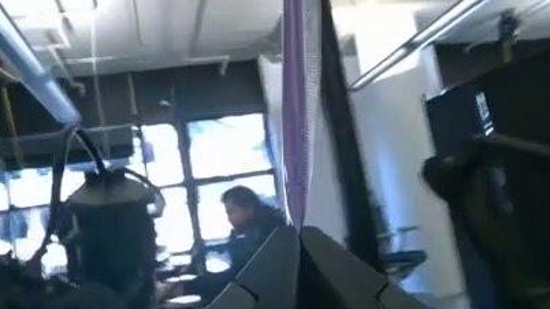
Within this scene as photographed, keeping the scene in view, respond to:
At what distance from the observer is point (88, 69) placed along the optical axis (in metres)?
4.688

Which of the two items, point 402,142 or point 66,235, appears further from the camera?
point 402,142

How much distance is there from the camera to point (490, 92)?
284.2 centimetres

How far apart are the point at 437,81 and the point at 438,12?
65.7 centimetres

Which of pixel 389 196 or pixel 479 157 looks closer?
pixel 479 157

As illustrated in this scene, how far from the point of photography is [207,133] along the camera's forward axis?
15.785 feet

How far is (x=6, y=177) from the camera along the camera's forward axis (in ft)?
14.268

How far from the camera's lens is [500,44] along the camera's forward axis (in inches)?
189.70

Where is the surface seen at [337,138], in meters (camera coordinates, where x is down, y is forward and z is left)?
(-0.022, 0.651, -0.090)

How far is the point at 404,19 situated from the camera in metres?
4.422

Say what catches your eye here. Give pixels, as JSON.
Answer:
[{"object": "thin purple utensil", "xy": [294, 85]}]

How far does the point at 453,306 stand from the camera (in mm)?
3779

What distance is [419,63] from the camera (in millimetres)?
4482

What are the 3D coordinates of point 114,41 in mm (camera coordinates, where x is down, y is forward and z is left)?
(-1107, 4336, 1584)

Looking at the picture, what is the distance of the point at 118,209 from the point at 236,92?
4.762 metres

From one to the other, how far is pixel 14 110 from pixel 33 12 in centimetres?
133.7

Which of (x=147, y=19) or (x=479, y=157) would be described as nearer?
(x=479, y=157)

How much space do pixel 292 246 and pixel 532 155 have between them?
0.744 metres
